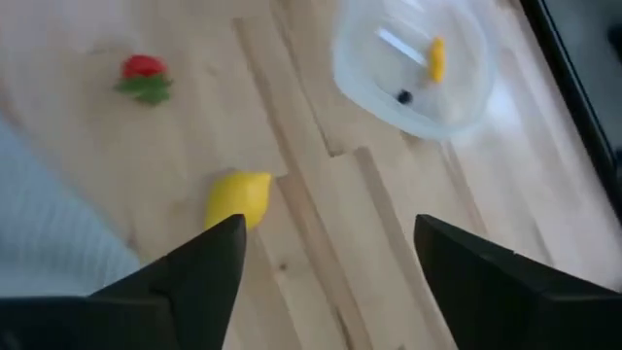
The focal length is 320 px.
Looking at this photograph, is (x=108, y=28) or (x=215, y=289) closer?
(x=215, y=289)

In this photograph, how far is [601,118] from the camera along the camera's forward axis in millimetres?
417

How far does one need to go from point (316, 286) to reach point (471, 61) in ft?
1.038

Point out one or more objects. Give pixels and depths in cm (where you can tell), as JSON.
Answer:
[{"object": "lemon", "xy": [240, 198], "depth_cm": 23.5}, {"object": "clear tupperware", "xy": [413, 68]}, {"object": "strawberry", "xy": [142, 72], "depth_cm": 23.9}]

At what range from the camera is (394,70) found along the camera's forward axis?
0.339m

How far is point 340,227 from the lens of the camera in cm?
29.3

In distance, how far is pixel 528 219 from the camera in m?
0.364

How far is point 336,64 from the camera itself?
0.320 metres

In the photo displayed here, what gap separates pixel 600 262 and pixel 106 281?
52.7 cm

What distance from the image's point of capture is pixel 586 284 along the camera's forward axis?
0.061 m

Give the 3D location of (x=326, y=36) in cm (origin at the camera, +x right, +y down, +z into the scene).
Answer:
(1.6, -14.1, 32.2)

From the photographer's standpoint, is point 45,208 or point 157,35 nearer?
point 45,208

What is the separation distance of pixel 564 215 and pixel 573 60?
209 millimetres

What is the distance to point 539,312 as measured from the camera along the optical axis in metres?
0.057

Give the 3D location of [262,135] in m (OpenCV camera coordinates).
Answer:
(-0.042, -0.035, 0.284)

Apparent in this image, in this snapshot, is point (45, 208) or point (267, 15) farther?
point (267, 15)

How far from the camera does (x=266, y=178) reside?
251 mm

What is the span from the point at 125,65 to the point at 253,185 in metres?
0.130
